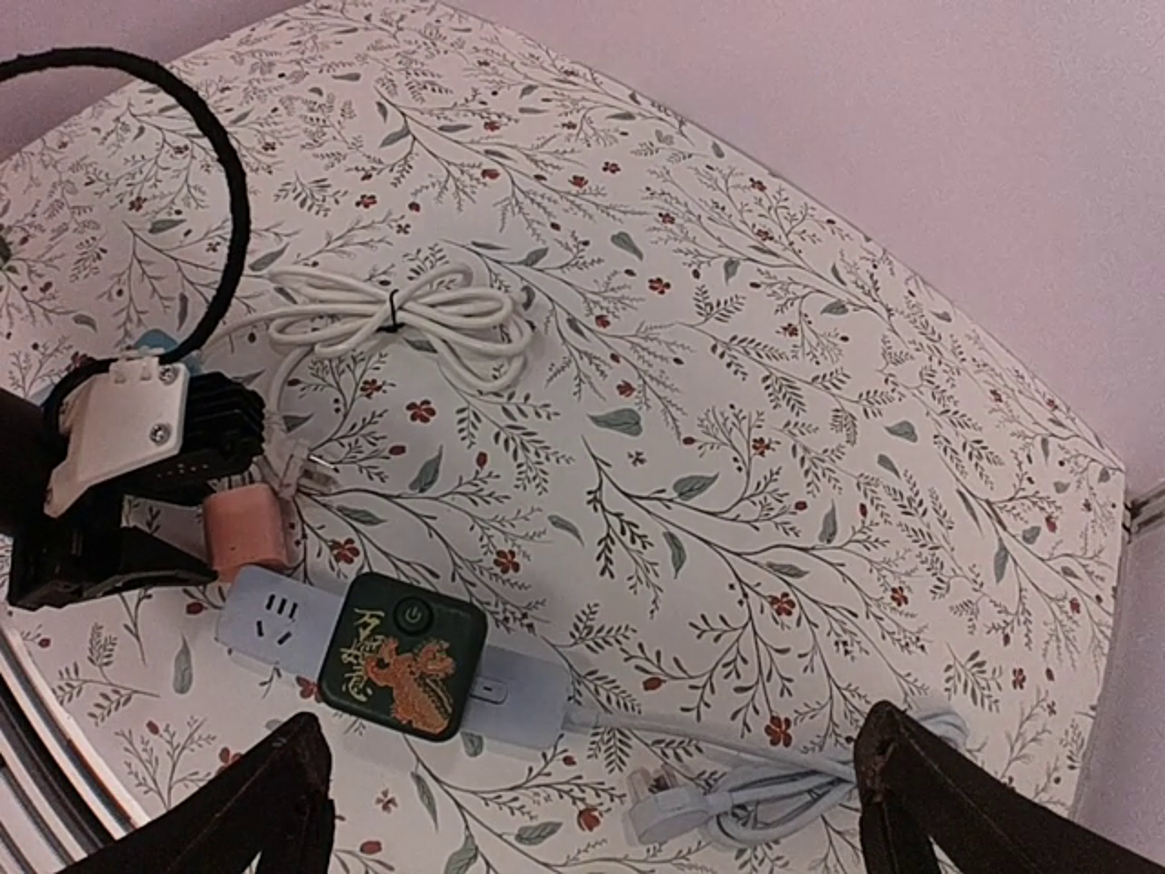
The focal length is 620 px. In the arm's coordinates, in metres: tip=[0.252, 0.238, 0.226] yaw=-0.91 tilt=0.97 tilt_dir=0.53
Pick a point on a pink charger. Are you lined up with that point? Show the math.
Pink charger: pixel (241, 518)
Going straight down, the gripper lands at: (509, 757)
Gap right in the image ≈ -0.145 m
Gap up in the image ≈ 0.107 m
Image right, in the arm's axes = (cos(yaw), sin(yaw)) = (cos(-0.91), sin(-0.91)) = (0.614, -0.790)
Image up, in the arm's axes = (-sin(yaw), cos(yaw)) = (0.790, 0.614)
Move = gap right * image right + gap up * image up = -0.145 * (0.614, -0.790) + 0.107 * (0.790, 0.614) = (-0.004, 0.180) m
New position = tip + move = (0.252, 0.238) + (-0.004, 0.180) = (0.248, 0.418) m
Length of the move = sqrt((-0.004)^2 + 0.180^2) = 0.180 m
Lined up (within 0.02 m)? 0.180 >= 0.02, so no
